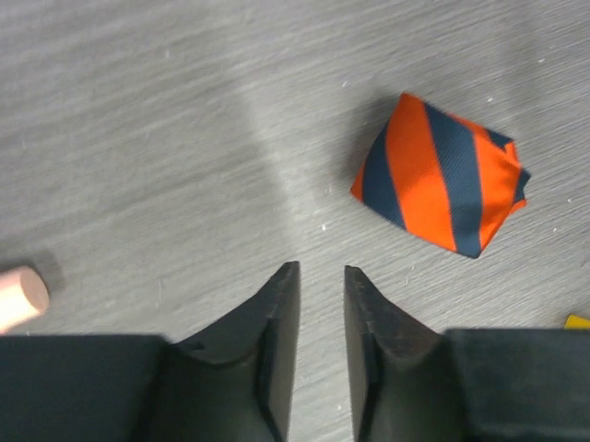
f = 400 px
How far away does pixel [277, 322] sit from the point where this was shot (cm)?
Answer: 9.7 cm.
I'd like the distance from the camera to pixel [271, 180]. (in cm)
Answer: 23.4 cm.
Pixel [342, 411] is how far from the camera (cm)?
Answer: 27.7 cm.
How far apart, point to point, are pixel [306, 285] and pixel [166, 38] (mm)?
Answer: 160 mm.
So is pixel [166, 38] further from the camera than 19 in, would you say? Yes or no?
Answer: No.
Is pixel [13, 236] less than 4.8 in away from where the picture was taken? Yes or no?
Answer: No.
